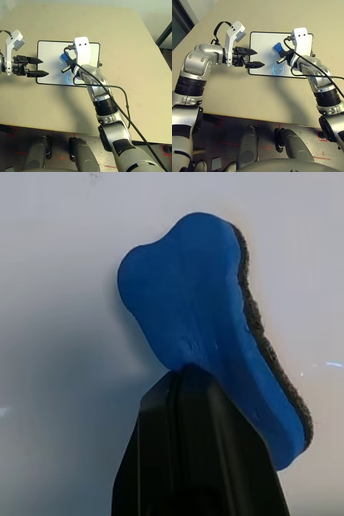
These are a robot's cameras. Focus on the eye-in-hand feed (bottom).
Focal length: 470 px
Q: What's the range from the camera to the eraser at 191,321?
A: ~0.132 metres
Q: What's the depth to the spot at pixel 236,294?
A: ~0.131 metres
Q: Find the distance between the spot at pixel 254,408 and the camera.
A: ~0.128 metres
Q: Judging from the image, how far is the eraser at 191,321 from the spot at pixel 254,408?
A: ~0.030 metres
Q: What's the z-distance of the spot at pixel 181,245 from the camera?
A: ~0.134 metres
